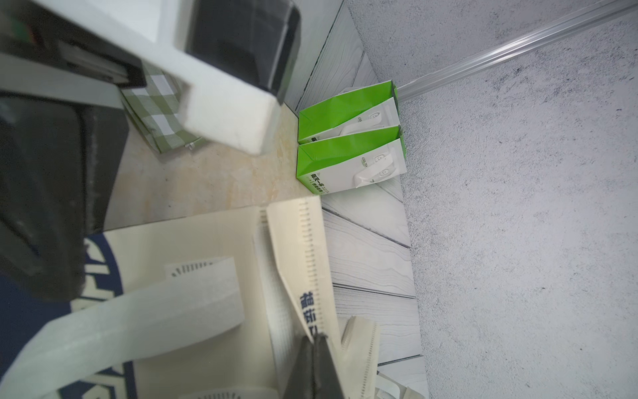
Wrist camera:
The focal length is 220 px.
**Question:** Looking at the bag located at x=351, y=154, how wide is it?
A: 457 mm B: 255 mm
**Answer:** B

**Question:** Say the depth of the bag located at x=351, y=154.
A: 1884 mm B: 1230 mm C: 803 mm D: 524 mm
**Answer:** D

